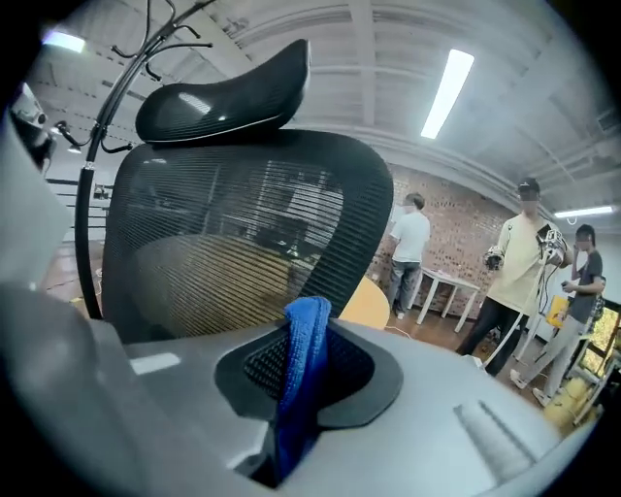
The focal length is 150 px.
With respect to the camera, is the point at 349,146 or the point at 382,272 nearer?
the point at 349,146

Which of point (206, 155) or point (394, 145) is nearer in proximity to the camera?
point (206, 155)

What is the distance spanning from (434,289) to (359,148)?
7.598ft

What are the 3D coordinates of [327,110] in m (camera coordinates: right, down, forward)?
(0.249, -2.383, 2.007)

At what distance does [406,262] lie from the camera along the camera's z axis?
1683 millimetres

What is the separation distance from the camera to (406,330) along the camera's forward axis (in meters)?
1.573

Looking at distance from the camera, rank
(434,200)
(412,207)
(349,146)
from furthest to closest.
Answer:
(434,200) → (412,207) → (349,146)

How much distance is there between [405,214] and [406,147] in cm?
121.4

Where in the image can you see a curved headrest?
(225, 91)

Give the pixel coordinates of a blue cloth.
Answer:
(305,354)

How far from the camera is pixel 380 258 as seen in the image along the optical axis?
2423 mm

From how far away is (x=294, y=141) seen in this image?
13.6 centimetres

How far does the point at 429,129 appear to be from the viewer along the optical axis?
1.147 m

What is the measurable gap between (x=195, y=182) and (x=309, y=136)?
0.520ft

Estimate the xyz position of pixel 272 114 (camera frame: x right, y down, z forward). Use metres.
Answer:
(-0.044, -0.140, 0.121)

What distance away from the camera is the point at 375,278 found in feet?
8.089

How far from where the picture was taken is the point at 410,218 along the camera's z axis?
1.599 metres

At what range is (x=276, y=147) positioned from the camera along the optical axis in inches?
5.52

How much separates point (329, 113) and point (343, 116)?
25.3 cm
